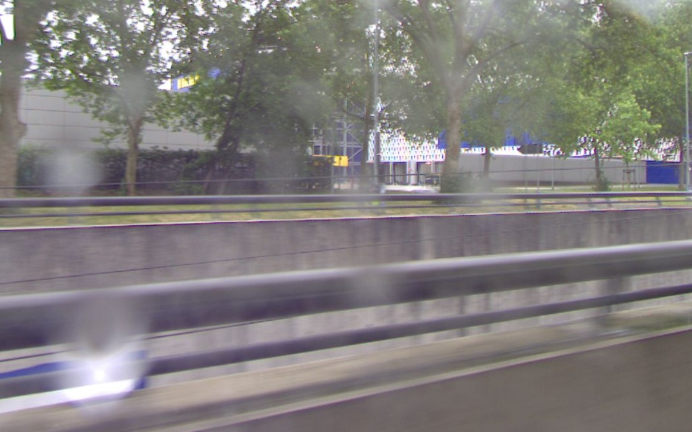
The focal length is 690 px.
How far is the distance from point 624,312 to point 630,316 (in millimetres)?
300

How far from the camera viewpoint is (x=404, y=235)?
1363cm

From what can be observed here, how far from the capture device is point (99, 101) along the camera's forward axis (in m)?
41.1

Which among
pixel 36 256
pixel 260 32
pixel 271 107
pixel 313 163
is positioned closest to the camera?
pixel 36 256

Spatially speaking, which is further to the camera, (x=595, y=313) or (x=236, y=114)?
(x=236, y=114)

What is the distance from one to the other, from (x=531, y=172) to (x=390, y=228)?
7165cm

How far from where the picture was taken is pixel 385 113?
50988 mm

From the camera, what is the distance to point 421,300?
1391 centimetres

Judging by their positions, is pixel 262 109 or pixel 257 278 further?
pixel 262 109

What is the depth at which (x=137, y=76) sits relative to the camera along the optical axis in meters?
29.1

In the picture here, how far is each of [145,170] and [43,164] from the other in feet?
24.4

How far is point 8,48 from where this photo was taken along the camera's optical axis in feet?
66.6

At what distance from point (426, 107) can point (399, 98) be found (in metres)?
4.15

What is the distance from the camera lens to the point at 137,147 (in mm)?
42262

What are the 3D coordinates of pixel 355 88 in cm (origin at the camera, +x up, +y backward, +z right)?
(895, -5060, 54)

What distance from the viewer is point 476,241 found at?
14.9 meters

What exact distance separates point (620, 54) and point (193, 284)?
3606cm

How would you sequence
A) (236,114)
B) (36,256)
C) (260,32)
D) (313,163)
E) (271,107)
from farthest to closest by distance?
(313,163) > (260,32) > (236,114) > (271,107) > (36,256)

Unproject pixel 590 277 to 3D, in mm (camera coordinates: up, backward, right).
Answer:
(-1349, -17642, 5636)

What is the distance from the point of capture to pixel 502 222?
1543 centimetres

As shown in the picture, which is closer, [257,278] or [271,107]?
[257,278]

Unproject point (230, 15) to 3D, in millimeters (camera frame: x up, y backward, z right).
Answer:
(10683, -37209, -6380)

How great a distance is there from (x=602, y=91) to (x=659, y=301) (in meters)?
50.7
